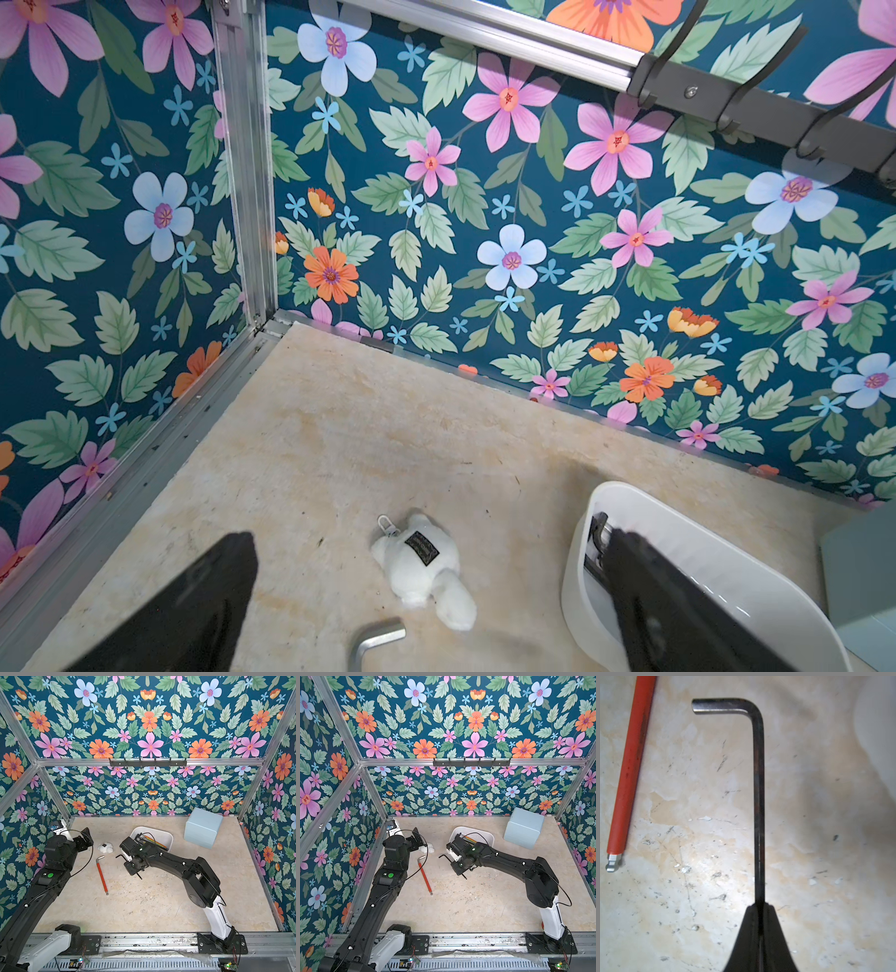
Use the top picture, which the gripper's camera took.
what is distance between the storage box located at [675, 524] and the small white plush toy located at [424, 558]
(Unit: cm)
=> about 27.9 cm
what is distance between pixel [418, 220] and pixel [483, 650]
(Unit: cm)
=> about 44.2 cm
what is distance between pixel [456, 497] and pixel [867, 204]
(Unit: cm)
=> about 52.4 cm
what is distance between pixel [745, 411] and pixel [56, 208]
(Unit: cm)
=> about 81.9 cm
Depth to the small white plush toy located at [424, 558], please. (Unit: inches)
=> about 13.3 in
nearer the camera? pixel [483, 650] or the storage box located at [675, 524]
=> pixel [483, 650]
